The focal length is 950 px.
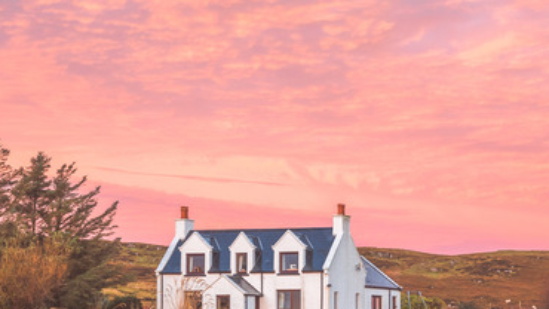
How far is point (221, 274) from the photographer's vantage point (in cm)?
6457

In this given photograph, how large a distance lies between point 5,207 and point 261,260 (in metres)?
18.5

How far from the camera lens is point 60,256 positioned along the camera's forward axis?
58.3 m

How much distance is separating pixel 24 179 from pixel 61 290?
9749mm

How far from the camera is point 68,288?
60.0 metres

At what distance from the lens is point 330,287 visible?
62301mm

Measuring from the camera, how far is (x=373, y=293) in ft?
225

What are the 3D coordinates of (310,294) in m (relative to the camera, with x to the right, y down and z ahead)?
(2.35, 9.23, 62.82)

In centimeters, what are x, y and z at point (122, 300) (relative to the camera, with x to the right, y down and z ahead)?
(-1024, 985, 6340)

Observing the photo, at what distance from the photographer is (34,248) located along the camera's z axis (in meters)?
56.7

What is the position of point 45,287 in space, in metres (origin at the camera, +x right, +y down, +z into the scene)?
(-13.39, 7.78, 54.73)

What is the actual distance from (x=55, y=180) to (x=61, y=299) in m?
10.4

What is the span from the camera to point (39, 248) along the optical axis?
195 ft

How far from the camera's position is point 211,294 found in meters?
62.5

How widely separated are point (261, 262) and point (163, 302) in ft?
24.4

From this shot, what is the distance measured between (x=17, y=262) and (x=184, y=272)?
14710mm

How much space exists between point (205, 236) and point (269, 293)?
727 cm

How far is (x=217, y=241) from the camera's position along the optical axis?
223 feet
